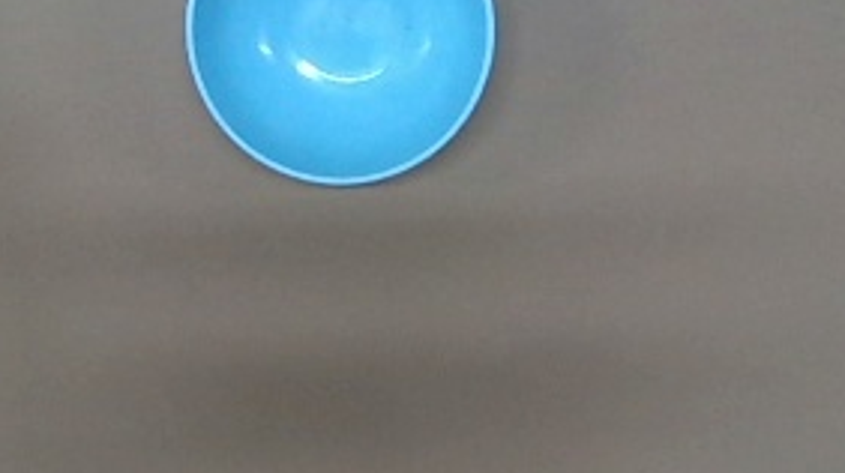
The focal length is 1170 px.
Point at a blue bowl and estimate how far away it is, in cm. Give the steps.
Location: (337, 4)
Endpoints: (187, 29), (492, 29)
Span in the image = 492 - 187 = 305 px
Physical span ≈ 13.4 cm
Distance from the camera = focal length × physical span / span in the image = 1170 × 13.4 / 305 = 51.4 cm
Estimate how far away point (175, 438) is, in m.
0.603
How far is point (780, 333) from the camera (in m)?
0.581
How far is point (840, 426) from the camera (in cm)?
59.1
